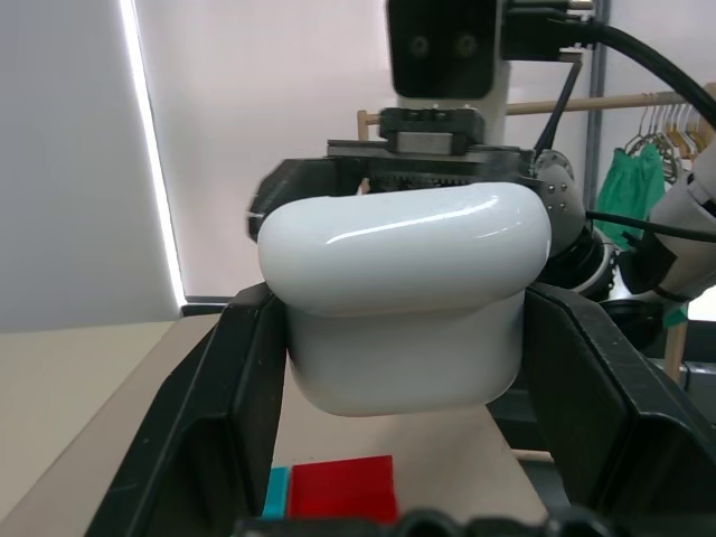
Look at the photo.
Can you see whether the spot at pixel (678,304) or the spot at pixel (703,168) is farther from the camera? the spot at pixel (678,304)
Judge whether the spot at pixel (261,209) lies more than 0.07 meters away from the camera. yes
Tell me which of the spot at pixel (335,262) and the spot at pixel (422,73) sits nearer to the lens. the spot at pixel (335,262)
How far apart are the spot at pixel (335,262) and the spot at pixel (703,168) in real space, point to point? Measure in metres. 0.278 meters
